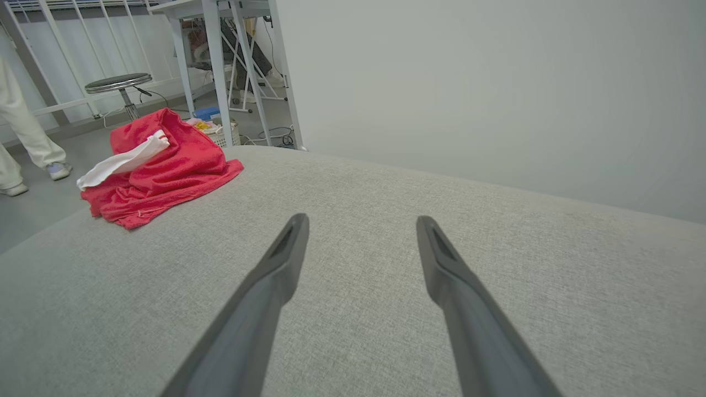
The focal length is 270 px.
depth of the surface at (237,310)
6.5 cm
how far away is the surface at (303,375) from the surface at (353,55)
63.7 cm
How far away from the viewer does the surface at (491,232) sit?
27.8 cm
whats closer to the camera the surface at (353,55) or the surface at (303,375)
the surface at (303,375)
